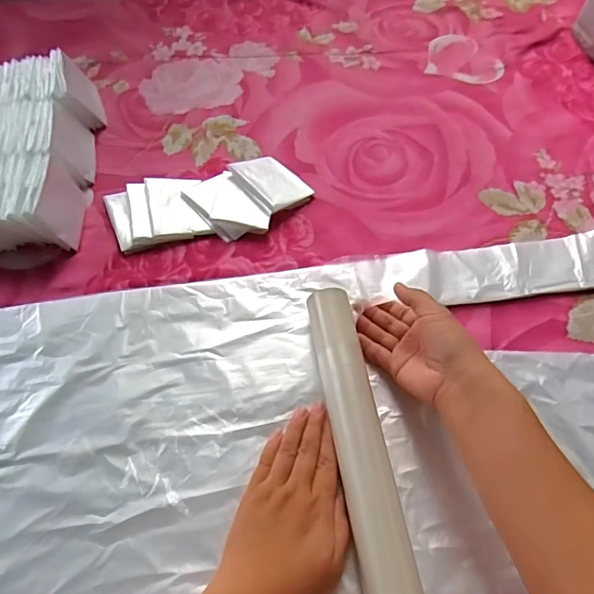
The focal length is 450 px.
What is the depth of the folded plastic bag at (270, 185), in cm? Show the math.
Opposite edges: (228, 165), (314, 193)
Real size ~ 10.6 cm
Size in the image = sqrt((314 - 228)**2 + (193 - 165)**2) = 90 px
Distance = focal length * real size / size in the image = 450 * 10.6 / 90 = 53.0 cm
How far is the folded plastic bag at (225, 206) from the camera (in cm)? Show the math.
Opposite edges: (211, 178), (261, 233)
Real size ~ 8.4 cm
Size in the image = sqrt((261 - 211)**2 + (233 - 178)**2) = 74 px
Distance = focal length * real size / size in the image = 450 * 8.4 / 74 = 51.1 cm
